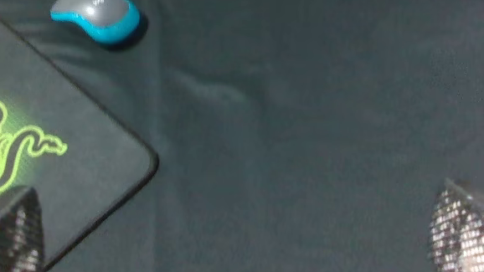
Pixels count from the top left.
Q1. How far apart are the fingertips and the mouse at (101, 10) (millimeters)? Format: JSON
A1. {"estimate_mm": 377}

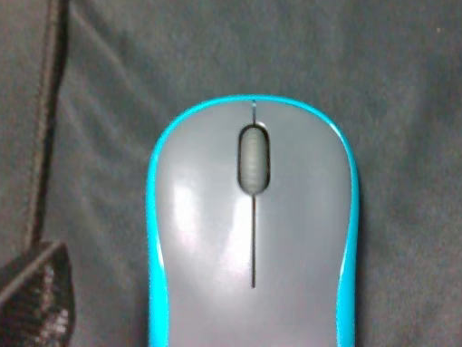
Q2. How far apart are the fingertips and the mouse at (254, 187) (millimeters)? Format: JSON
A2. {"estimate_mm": 25}

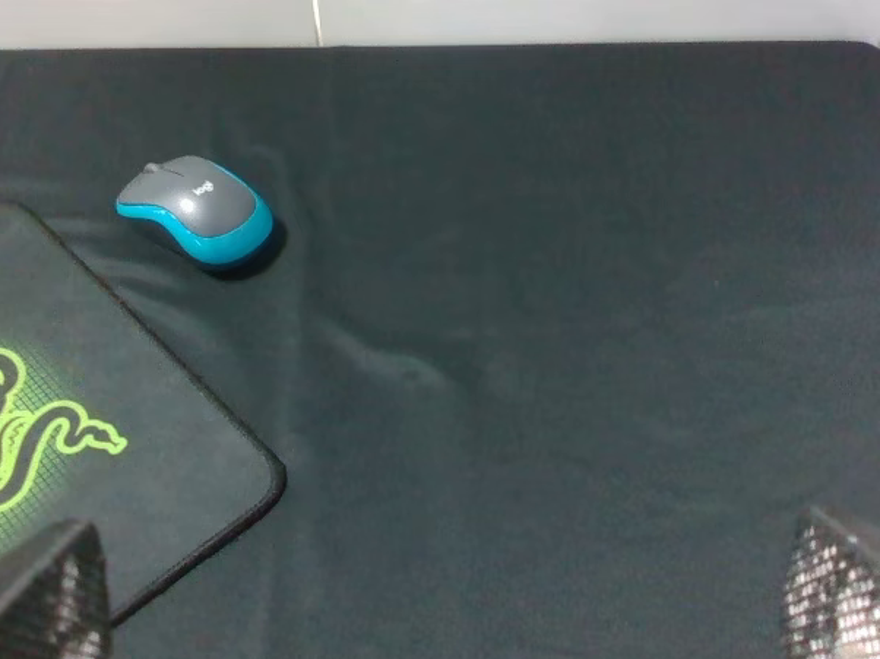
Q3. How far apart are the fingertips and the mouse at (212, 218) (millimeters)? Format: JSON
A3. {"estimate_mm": 375}

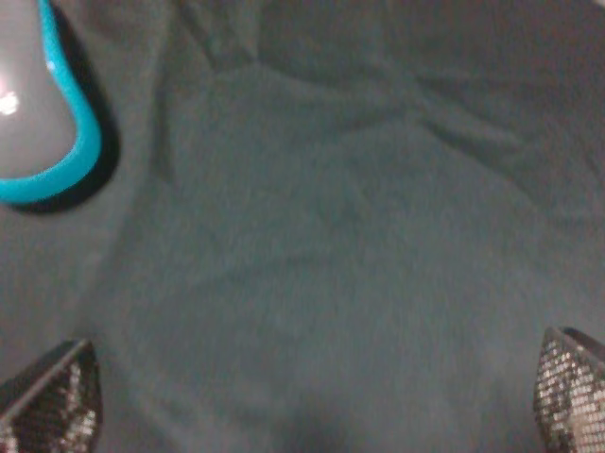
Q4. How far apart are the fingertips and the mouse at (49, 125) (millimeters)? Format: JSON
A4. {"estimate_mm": 152}

